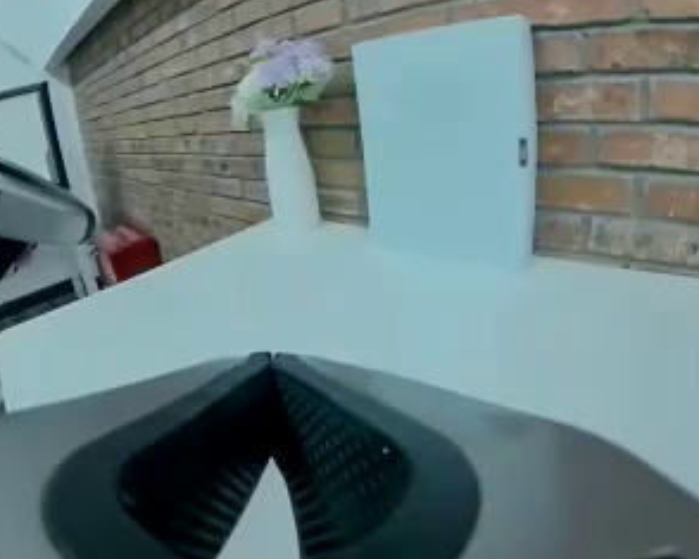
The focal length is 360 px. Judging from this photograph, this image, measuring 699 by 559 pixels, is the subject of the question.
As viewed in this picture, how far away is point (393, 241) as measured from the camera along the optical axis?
59.9 centimetres

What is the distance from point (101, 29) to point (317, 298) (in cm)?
154.8

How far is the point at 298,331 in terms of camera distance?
0.432m

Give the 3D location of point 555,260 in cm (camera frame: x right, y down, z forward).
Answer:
(29.9, -1.7, 51.5)

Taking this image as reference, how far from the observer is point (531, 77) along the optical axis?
0.389 m

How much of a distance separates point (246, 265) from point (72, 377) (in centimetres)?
31.6

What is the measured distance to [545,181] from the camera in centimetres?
48.1

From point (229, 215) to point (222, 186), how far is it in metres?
0.086

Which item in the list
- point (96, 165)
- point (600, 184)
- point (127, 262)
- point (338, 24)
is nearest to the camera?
point (600, 184)

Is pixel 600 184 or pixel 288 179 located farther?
pixel 288 179

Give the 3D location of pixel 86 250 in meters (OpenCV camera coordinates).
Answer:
(-1.286, -0.083, 1.495)

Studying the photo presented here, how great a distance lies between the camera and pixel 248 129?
2.543ft

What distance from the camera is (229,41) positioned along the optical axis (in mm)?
686

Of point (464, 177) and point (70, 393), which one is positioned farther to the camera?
point (464, 177)

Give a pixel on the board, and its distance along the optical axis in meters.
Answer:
(448,143), 0.467 meters

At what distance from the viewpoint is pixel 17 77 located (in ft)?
4.354

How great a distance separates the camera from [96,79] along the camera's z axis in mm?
1243

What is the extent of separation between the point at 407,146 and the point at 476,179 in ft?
0.358
